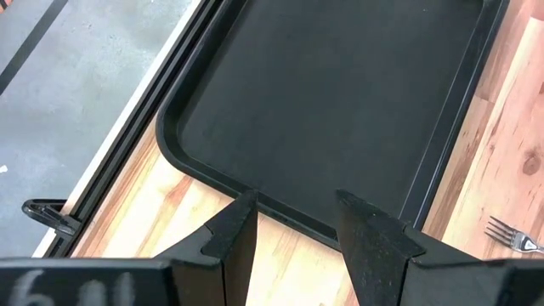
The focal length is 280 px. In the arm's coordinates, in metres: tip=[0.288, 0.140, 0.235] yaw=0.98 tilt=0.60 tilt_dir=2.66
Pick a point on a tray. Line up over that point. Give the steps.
Tray: pixel (316, 101)
Where the gripper would land: (297, 217)
Offset right in the image ≈ 0.030 m
Offset up in the image ≈ 0.153 m
Image right, in the arm's axes = (cos(yaw), sin(yaw)) = (cos(0.98), sin(0.98)) = (0.557, 0.830)
Image up, in the arm's axes = (-sin(yaw), cos(yaw)) = (-0.830, 0.557)
Move = offset right · image right + offset up · image up = 0.030 · (0.557, 0.830) + 0.153 · (-0.830, 0.557) = (-0.110, 0.110) m
Target = tip + move = (0.288, 0.140) + (-0.110, 0.110) = (0.178, 0.250) m
Distance to move = √((-0.110)² + 0.110²) = 0.156 m
Already lined up (within 0.02 m)? 0.156 ≥ 0.02, so no
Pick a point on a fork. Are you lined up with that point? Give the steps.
Fork: pixel (512, 238)
Where the gripper would land: (297, 217)
Offset right in the image ≈ 0.261 m
Offset up in the image ≈ -0.026 m
Image right, in the arm's axes = (cos(yaw), sin(yaw)) = (cos(0.98), sin(0.98)) = (0.557, 0.830)
Image up, in the arm's axes = (-sin(yaw), cos(yaw)) = (-0.830, 0.557)
Move = offset right · image right + offset up · image up = 0.261 · (0.557, 0.830) + (-0.026) · (-0.830, 0.557) = (0.167, 0.202) m
Target = tip + move = (0.288, 0.140) + (0.167, 0.202) = (0.455, 0.342) m
Distance to move = √(0.167² + 0.202²) = 0.262 m
Lined up (within 0.02 m)? 0.262 ≥ 0.02, so no
